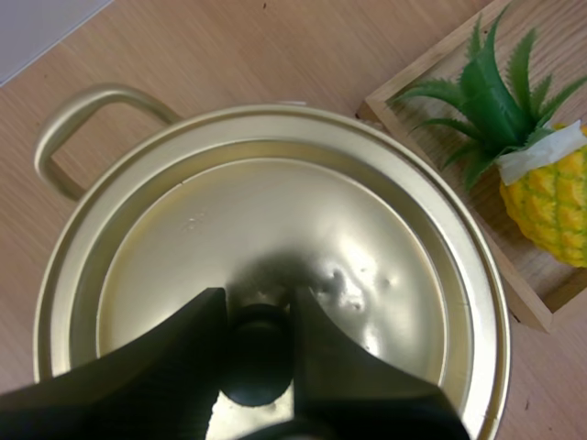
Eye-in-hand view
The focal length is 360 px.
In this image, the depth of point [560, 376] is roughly 210 millimeters.
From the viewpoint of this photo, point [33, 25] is 197 millimeters away.
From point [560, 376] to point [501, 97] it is 170 millimeters.
